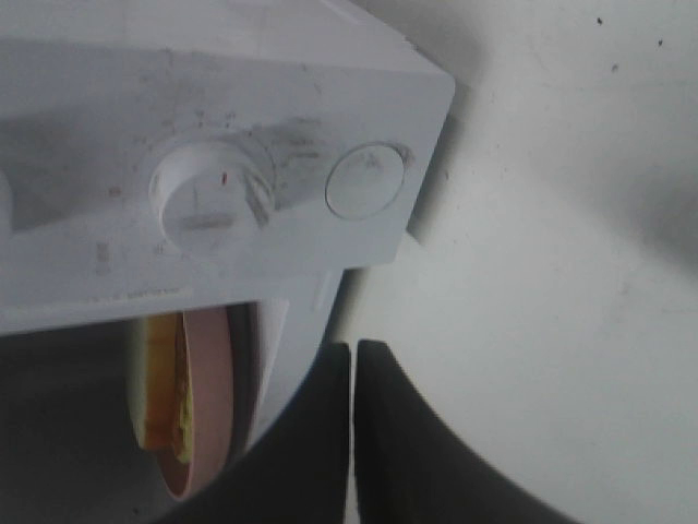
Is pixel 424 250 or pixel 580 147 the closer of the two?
pixel 580 147

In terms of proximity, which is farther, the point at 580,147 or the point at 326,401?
the point at 580,147

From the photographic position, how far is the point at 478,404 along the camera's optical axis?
0.237 meters

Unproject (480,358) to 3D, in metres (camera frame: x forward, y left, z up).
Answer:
(0.233, -0.056, -0.050)

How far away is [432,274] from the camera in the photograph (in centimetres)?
25.7

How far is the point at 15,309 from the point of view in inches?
7.10

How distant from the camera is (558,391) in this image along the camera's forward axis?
19.9cm

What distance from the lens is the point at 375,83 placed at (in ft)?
0.621

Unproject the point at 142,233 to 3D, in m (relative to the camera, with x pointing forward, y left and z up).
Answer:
(0.183, 0.069, 0.003)

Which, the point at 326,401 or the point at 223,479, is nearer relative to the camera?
the point at 223,479

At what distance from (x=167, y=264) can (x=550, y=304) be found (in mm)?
139

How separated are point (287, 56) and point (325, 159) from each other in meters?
0.039

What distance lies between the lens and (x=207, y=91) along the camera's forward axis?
6.43 inches

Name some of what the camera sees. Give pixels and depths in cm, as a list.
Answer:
- plate (205, 415): 32.1 cm
- sandwich (161, 384): 39.4 cm

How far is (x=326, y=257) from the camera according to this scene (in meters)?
0.231

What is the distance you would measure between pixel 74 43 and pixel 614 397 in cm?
19.2

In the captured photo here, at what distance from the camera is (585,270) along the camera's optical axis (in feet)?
0.609

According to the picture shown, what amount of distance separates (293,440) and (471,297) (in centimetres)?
16.8
